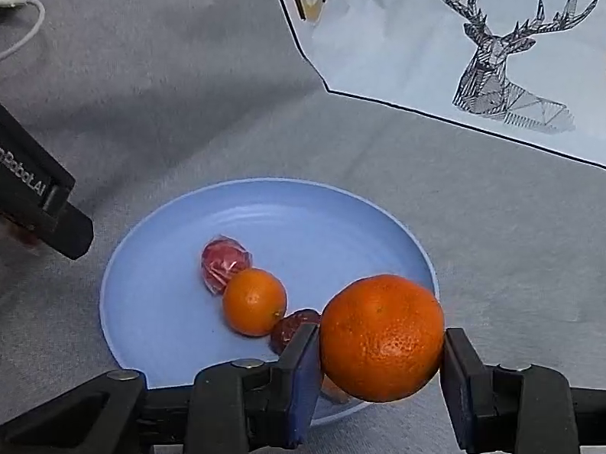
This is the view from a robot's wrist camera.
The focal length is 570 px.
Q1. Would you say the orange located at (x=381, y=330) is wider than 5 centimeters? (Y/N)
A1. N

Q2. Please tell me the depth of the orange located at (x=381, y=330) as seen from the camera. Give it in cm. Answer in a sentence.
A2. The depth is 13.0 centimeters.

